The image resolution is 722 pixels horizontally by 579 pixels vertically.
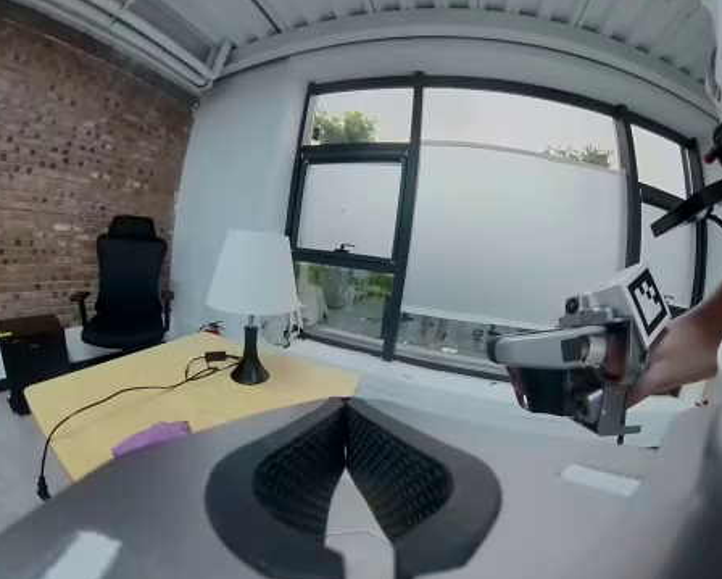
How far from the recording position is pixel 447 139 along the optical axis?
1.545m

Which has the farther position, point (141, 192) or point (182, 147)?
point (182, 147)

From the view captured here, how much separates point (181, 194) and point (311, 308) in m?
1.640

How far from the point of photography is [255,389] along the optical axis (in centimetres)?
51.9

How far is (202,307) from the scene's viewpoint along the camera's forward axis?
5.933 ft

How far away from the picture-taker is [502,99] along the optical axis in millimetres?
1407

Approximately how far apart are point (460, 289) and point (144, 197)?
2.597 m

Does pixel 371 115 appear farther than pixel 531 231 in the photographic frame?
Yes

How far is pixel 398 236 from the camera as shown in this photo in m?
1.639

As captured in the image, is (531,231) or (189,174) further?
(189,174)

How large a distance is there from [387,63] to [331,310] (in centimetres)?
200.3

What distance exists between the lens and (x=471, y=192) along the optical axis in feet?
5.071

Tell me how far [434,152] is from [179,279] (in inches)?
93.92

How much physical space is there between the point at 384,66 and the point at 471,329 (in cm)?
209.6

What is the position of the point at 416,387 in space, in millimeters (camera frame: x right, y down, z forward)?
(338, 591, 1406)

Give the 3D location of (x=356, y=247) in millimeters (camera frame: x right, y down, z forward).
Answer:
(-28, -308, 1759)

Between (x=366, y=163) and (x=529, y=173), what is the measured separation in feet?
3.867

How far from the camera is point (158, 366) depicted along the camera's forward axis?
49.7 cm

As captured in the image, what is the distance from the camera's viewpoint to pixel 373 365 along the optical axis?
1.596 meters

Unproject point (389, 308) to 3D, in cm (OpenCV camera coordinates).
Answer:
(19.6, 13.5, 168.2)

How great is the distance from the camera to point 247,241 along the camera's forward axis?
452 mm
